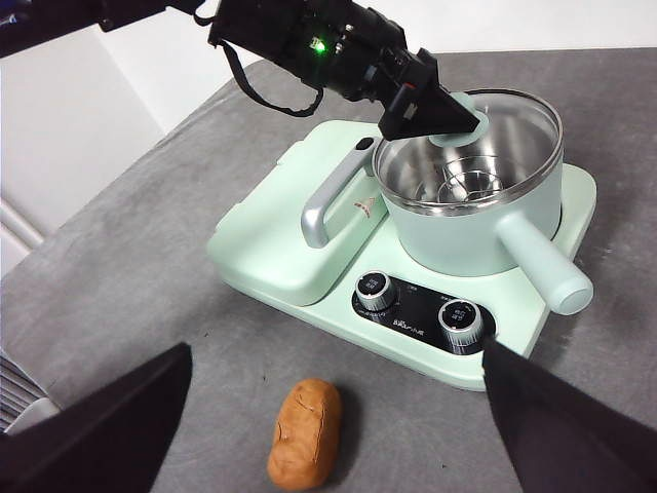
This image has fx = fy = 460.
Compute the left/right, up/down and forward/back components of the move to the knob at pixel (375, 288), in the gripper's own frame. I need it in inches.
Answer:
The gripper should go 1.3 in right, 4.5 in down and 10.5 in forward.
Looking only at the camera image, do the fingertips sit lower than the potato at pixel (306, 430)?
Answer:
No.
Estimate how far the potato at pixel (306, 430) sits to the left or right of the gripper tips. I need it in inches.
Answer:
Approximately 1.0 in left.
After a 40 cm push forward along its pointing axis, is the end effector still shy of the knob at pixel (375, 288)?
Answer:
no
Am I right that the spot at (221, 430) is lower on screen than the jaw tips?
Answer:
Yes.
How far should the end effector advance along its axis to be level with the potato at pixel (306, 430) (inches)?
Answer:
Around 7.6 in to go.
